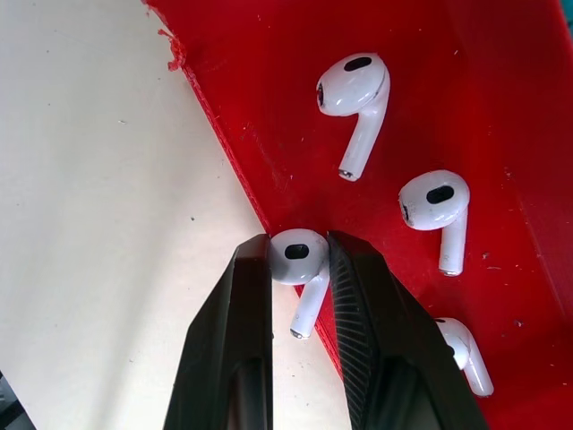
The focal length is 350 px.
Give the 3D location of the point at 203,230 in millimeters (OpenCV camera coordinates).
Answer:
(-25, 5, 114)

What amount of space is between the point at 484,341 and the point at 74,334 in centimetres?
13.9

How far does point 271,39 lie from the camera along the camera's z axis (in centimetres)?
9.6

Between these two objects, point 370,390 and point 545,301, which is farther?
point 545,301

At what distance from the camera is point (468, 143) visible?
0.334ft

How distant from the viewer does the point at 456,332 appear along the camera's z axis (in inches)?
4.22

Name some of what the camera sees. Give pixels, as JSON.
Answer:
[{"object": "red tray", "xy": [502, 134]}]

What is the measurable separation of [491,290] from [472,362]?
23mm

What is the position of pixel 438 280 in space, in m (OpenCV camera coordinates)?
(0.049, 0.021, 0.111)

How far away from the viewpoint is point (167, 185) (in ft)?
0.365

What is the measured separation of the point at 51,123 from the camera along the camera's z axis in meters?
0.110

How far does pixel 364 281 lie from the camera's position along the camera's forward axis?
2.77 inches

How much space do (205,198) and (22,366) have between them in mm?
91

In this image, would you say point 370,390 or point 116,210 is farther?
point 116,210

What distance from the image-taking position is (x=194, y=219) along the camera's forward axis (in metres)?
0.113

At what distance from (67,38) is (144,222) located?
2.32 inches

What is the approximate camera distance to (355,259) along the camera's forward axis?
0.077 metres
